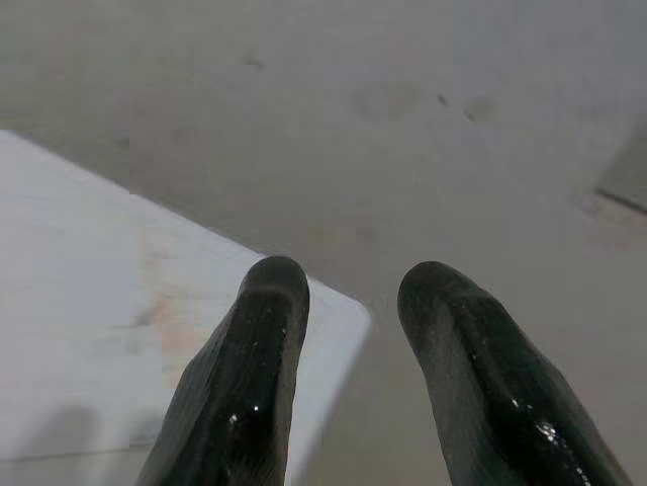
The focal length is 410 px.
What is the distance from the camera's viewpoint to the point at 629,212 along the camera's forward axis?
0.424 m

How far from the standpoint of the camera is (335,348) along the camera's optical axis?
269 mm

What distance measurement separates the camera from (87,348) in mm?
205

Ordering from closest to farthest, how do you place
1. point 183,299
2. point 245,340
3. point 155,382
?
point 245,340, point 155,382, point 183,299

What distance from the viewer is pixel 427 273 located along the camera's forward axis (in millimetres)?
93

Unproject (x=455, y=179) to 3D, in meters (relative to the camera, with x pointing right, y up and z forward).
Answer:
(0.150, 0.073, 0.473)

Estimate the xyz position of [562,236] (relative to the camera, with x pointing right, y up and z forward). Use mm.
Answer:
(263, 7, 454)

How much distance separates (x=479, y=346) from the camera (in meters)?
0.067

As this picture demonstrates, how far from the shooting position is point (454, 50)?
42.6 centimetres

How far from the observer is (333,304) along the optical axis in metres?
0.307

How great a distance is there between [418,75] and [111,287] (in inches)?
14.52

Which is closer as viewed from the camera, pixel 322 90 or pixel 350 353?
pixel 350 353

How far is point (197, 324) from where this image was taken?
245mm

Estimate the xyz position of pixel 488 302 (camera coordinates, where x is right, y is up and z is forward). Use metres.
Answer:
(0.030, -0.011, 0.076)

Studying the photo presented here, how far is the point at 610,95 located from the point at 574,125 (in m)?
0.037

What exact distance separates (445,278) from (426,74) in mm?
413

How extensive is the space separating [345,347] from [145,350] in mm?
122

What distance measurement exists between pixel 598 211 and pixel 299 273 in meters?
0.451

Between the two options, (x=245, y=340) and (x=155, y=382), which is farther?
(x=155, y=382)

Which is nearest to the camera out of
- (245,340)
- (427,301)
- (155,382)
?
(245,340)

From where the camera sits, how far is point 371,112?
0.478 m
